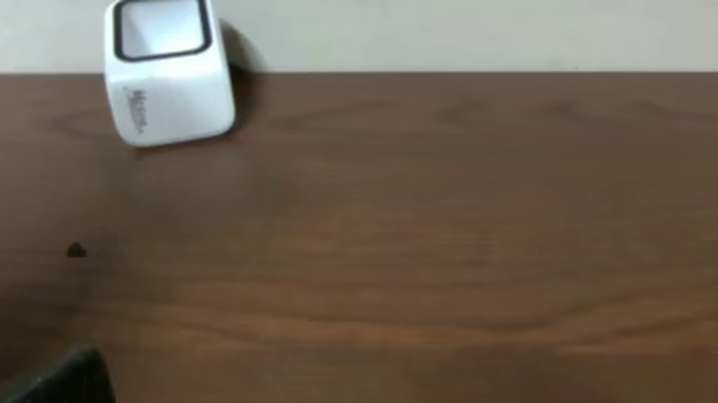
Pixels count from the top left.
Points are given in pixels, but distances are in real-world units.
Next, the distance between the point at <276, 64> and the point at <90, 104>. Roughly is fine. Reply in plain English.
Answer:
It comes to 16 centimeters.
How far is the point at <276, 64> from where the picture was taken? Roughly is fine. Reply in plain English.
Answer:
Roughly 62 centimeters.
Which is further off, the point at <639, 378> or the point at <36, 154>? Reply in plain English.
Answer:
The point at <36, 154>, I'd say.
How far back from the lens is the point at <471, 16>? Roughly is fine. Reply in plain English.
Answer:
It's roughly 56 centimeters from the lens.
